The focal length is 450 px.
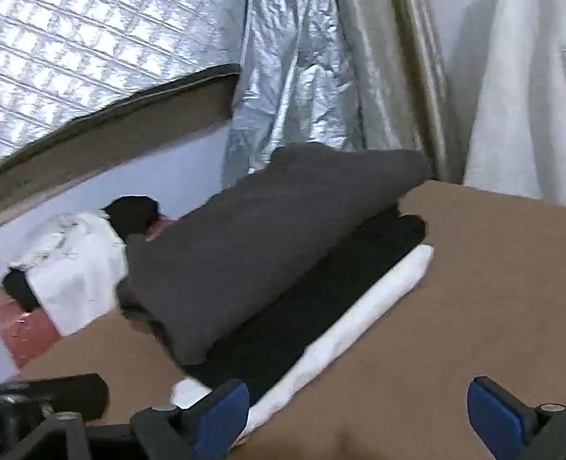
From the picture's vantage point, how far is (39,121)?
0.937 metres

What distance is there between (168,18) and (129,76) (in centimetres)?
18.0

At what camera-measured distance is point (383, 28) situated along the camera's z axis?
4.242 ft

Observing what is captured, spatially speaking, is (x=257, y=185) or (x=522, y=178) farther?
(x=522, y=178)

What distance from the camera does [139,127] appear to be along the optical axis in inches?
47.12

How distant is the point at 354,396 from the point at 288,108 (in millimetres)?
1009

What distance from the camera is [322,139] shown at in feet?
4.427

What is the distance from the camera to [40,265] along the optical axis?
787 mm

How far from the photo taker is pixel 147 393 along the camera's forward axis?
0.536 meters

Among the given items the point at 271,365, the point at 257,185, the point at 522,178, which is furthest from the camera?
the point at 522,178

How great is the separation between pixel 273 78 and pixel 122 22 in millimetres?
474

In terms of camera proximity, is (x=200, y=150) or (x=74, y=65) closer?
(x=74, y=65)

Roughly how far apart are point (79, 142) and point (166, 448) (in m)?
1.182

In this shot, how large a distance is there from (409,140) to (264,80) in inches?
19.16

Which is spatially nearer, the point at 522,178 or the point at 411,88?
the point at 522,178

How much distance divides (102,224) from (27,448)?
0.819 metres

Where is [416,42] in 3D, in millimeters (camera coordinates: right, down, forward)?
(399, -609, 1330)

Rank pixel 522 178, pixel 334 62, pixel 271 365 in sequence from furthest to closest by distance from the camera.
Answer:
pixel 334 62 → pixel 522 178 → pixel 271 365

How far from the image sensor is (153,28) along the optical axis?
104.3 centimetres

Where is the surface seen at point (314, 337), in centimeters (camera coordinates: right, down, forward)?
(3.1, 10.8, 45.5)

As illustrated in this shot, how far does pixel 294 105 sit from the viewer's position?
1.305 metres

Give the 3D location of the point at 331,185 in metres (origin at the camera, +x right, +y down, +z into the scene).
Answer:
(0.059, -0.055, 0.558)

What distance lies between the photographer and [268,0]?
1.230 m
